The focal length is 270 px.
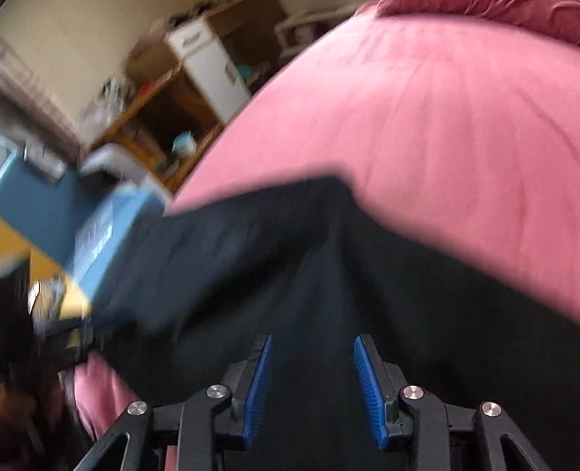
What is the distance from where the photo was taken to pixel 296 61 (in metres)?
0.585

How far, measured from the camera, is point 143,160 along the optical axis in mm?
1211

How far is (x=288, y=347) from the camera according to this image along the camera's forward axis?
17.7cm

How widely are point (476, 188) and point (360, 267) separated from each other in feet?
0.420

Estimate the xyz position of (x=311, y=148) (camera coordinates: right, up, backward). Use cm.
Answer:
(2.3, 10.1, -30.0)

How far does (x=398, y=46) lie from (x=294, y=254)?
538mm

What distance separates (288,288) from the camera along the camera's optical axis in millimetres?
203

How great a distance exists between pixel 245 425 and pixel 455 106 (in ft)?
1.205

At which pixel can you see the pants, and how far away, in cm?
[401,296], 16.4 cm

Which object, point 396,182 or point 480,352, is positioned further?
point 396,182

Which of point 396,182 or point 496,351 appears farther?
point 396,182

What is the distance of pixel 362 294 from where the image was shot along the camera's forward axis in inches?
6.95

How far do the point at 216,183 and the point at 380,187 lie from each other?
0.708ft

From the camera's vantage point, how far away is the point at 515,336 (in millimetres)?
115

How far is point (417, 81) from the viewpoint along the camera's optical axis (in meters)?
0.324

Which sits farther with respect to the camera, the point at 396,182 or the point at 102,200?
the point at 102,200

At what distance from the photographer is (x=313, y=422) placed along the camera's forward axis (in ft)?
0.450

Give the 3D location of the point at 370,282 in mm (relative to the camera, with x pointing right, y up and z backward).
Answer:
(56, -32, -179)
